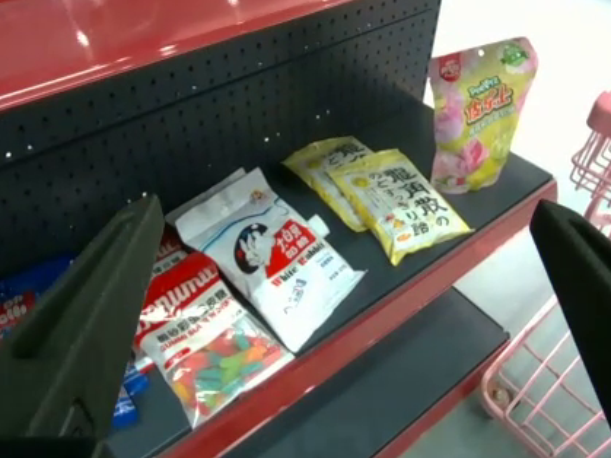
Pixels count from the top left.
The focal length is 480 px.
> Tell me how far it is between the white candy bag at pixel 271,257 and the red gummy bag at pixel 206,352. (in cm)
Roughly 13.3 centimeters.
> Need depth of the red gummy bag at pixel 206,352 from the camera. (in cm)
Roughly 50.1 centimeters.
> How far off is the white candy bag at pixel 271,257 from whoever took this picture? (in cm)
Roughly 56.8 centimeters.
> Find the real distance, not the image one, between the upright pink pouch at pixel 480,94 and pixel 540,342. (in cm)
Roughly 65.0 centimeters.
> How much distance separates the camera from pixel 433,449? (in cm)
Roughly 92.0 centimeters.
> Checking: how far is the upright pink pouch at pixel 480,94 from my camera right now? (in cm)
Roughly 63.2 centimeters.
> How far is pixel 60,238 from pixel 164,260? (in cm)
Roughly 13.5 centimeters.
> Work out which of pixel 164,260 and pixel 540,342 is closer to the camera.
Pixel 164,260.
